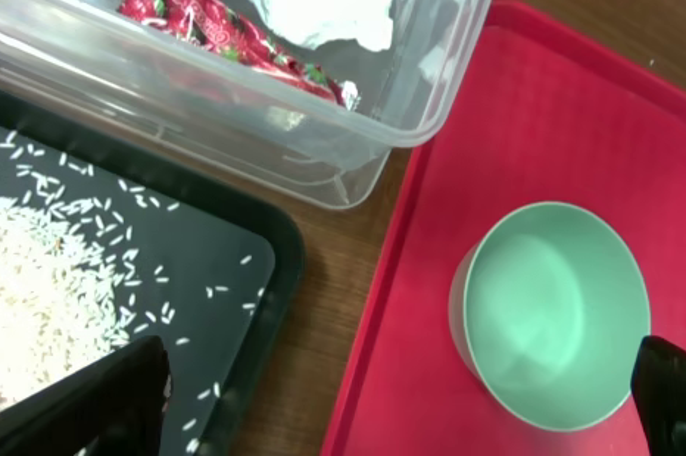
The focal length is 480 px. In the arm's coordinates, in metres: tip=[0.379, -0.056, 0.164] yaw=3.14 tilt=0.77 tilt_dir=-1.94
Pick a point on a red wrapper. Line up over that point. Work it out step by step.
Red wrapper: pixel (167, 2)
Spot straight below the gripper: (295, 330)
Gap right in the image ~ -0.080 m
Gap up in the image ~ 0.167 m
Image right, in the arm's axes = (cos(yaw), sin(yaw)) = (cos(3.14), sin(3.14)) = (-1.000, 0.002)
Image up, in the arm's axes = (-sin(yaw), cos(yaw)) = (-0.002, -1.000)
Move = gap right * image right + gap up * image up = -0.080 * (-1.000, 0.002) + 0.167 * (-0.002, -1.000) = (0.080, -0.167) m
New position = tip + move = (0.379, -0.056) + (0.080, -0.167) = (0.459, -0.223) m
Length of the move = sqrt(0.080**2 + (-0.167)**2) = 0.185 m
Lined up before the move (within 0.02 m)? 0.185 >= 0.02, so no
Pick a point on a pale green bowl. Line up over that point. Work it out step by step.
Pale green bowl: pixel (549, 306)
Spot straight below the gripper: (295, 330)
Gap right in the image ~ 0.158 m
Gap up in the image ~ 0.015 m
Image right, in the arm's axes = (cos(yaw), sin(yaw)) = (cos(3.14), sin(3.14)) = (-1.000, 0.002)
Image up, in the arm's axes = (-sin(yaw), cos(yaw)) = (-0.002, -1.000)
Move = gap right * image right + gap up * image up = 0.158 * (-1.000, 0.002) + 0.015 * (-0.002, -1.000) = (-0.158, -0.015) m
New position = tip + move = (0.379, -0.056) + (-0.158, -0.015) = (0.221, -0.071) m
Length of the move = sqrt((-0.158)**2 + (-0.015)**2) = 0.159 m
Lined up before the move (within 0.02 m)? 0.159 >= 0.02, so no
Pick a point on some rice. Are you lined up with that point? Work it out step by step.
Rice: pixel (24, 296)
Spot straight below the gripper: (295, 330)
Gap right in the image ~ -0.124 m
Gap up in the image ~ 0.015 m
Image right, in the arm's axes = (cos(yaw), sin(yaw)) = (cos(3.14), sin(3.14)) = (-1.000, 0.002)
Image up, in the arm's axes = (-sin(yaw), cos(yaw)) = (-0.002, -1.000)
Move = gap right * image right + gap up * image up = -0.124 * (-1.000, 0.002) + 0.015 * (-0.002, -1.000) = (0.124, -0.015) m
New position = tip + move = (0.379, -0.056) + (0.124, -0.015) = (0.503, -0.071) m
Length of the move = sqrt(0.124**2 + (-0.015)**2) = 0.125 m
Lined up (within 0.02 m)? 0.125 >= 0.02, so no
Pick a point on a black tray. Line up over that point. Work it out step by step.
Black tray: pixel (223, 227)
Spot straight below the gripper: (295, 330)
Gap right in the image ~ -0.041 m
Gap up in the image ~ 0.053 m
Image right, in the arm's axes = (cos(yaw), sin(yaw)) = (cos(3.14), sin(3.14)) = (-1.000, 0.002)
Image up, in the arm's axes = (-sin(yaw), cos(yaw)) = (-0.002, -1.000)
Move = gap right * image right + gap up * image up = -0.041 * (-1.000, 0.002) + 0.053 * (-0.002, -1.000) = (0.041, -0.053) m
New position = tip + move = (0.379, -0.056) + (0.041, -0.053) = (0.420, -0.109) m
Length of the move = sqrt(0.041**2 + (-0.053)**2) = 0.067 m
Lined up before the move (within 0.02 m)? 0.067 >= 0.02, so no
